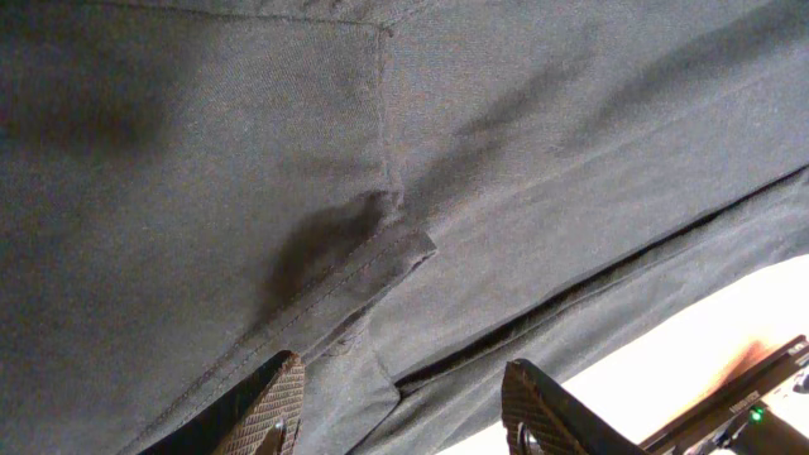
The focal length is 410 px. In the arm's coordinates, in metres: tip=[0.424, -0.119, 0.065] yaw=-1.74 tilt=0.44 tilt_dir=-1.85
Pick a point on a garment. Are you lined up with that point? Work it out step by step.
Garment: pixel (417, 190)
Where the gripper would land: (322, 233)
Gap right in the image ≈ 0.039 m
Gap up in the image ≈ 0.011 m
Image right, in the arm's axes = (cos(yaw), sin(yaw)) = (cos(-1.74), sin(-1.74)) = (-0.168, -0.986)
Image up, in the arm's axes = (-sin(yaw), cos(yaw)) = (0.986, -0.168)
Move = gap right × image right + gap up × image up = 0.039 × (-0.168, -0.986) + 0.011 × (0.986, -0.168) = (0.004, -0.040) m
New position = tip + move = (0.424, -0.119) + (0.004, -0.040) = (0.428, -0.159) m
Length of the move = √(0.004² + (-0.040)²) = 0.040 m
Lined up (within 0.02 m)? 0.040 ≥ 0.02, so no
